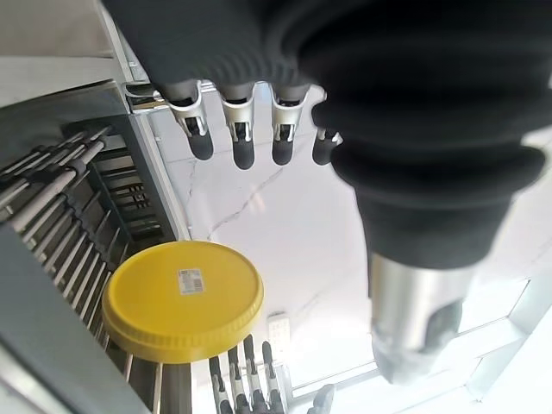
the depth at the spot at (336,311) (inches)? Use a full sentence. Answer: The spot at (336,311) is at a depth of 37.7 inches.
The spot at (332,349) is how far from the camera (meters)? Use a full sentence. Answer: In camera coordinates, the spot at (332,349) has a depth of 1.076 meters.
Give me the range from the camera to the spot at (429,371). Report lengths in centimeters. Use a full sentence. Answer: The spot at (429,371) lies at roughly 8.3 centimeters from the camera.
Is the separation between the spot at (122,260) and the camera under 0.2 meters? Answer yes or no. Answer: No
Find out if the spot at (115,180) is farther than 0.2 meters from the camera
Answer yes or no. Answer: Yes
